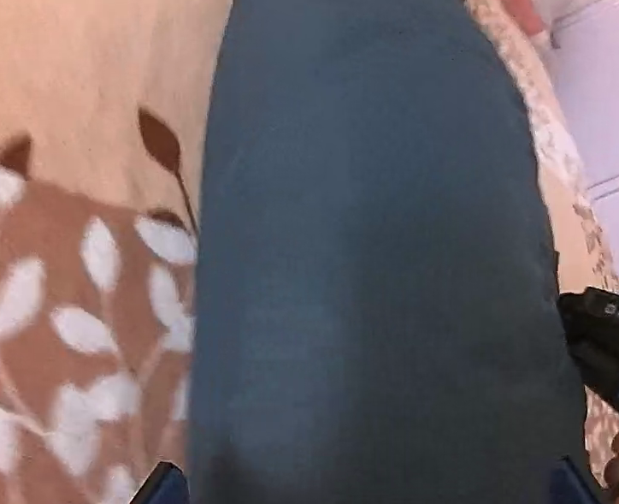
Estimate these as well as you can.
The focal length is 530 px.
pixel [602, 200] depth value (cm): 164.4
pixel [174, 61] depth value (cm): 25.4
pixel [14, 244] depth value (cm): 16.6
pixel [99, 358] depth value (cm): 17.7
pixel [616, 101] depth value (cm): 168.8
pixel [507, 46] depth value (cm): 91.5
